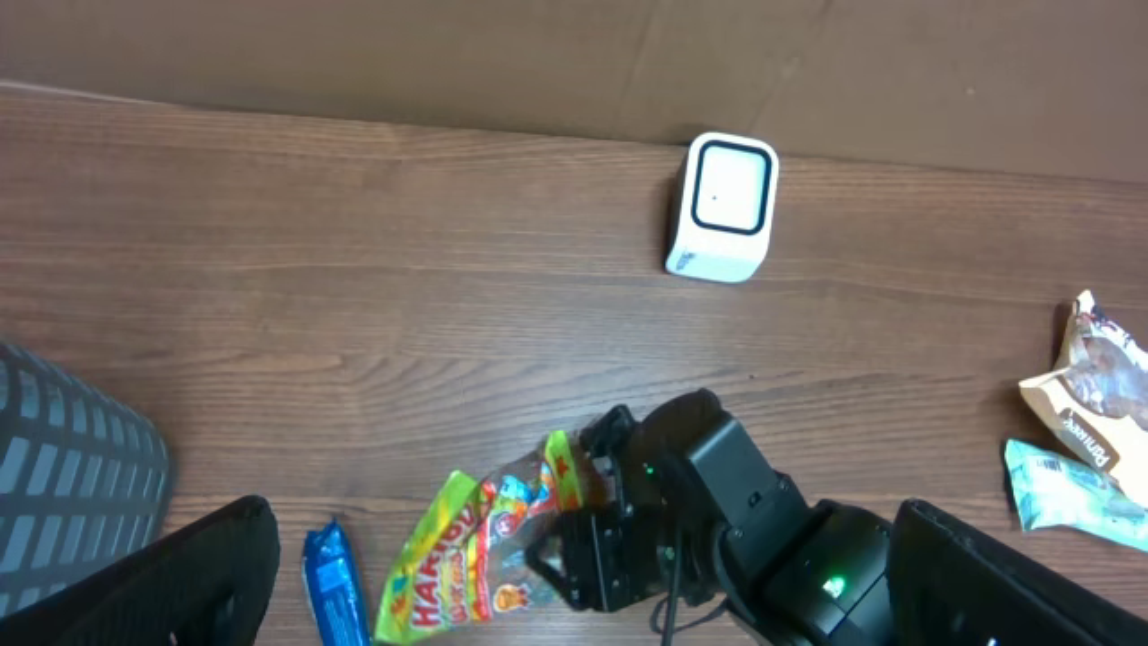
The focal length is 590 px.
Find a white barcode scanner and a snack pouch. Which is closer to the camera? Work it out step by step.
White barcode scanner: pixel (730, 169), depth ≈ 55.1 cm
Snack pouch: pixel (460, 580), depth ≈ 44.4 cm
Depths: 44.4 < 55.1
Closer to the camera: snack pouch
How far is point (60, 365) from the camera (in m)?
0.49
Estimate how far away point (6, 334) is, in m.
0.49
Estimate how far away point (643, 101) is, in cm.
59.6
